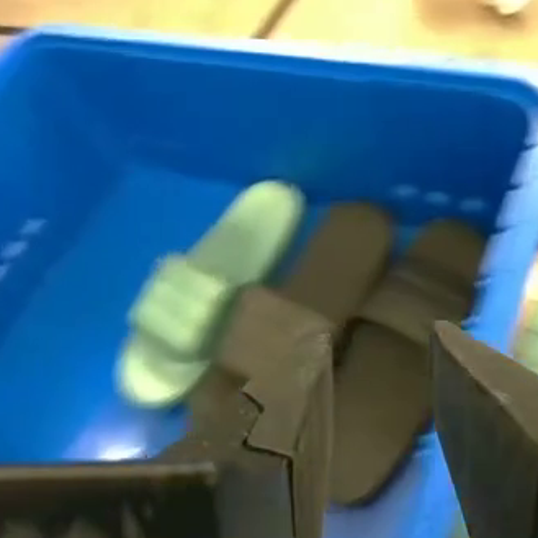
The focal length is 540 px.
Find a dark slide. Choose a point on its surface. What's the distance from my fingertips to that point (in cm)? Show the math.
Where the fingertips would meet: at (394, 343), depth ≈ 10.9 cm
Dark slide: at (425, 290), depth ≈ 44.2 cm
Forward = object depth − fingertip depth = 44.2 − 10.9 = 33.3 cm
Right of the fingertips ≈ 5.8 cm
Down from the fingertips ≈ 1.3 cm
Total distance = √(forward² + right² + down²) = √(33.3² + 5.8² + 1.3²) = 33.8 cm
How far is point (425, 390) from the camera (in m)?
0.427
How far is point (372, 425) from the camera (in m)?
0.424
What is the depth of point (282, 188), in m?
0.572
